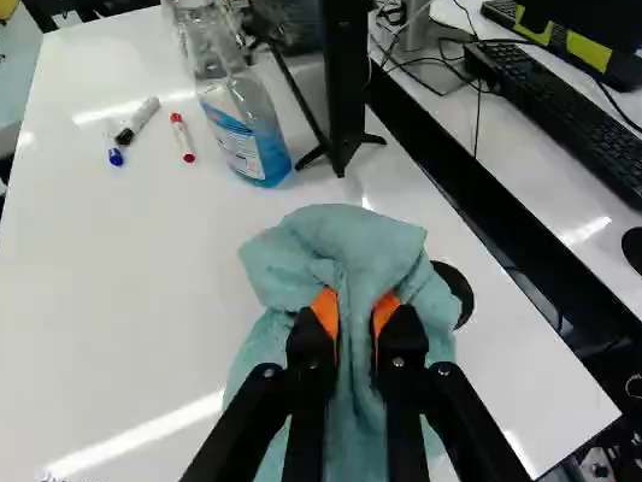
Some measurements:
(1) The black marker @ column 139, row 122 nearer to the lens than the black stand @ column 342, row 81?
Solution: no
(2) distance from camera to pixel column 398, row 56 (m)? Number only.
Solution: 0.593
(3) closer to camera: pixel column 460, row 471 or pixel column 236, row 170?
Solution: pixel column 460, row 471
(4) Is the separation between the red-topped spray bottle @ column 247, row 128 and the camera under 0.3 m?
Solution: no
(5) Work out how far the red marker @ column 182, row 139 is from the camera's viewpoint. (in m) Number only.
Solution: 0.498
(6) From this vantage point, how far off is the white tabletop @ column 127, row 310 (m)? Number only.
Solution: 0.356
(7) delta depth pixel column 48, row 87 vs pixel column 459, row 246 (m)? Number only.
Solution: 0.275
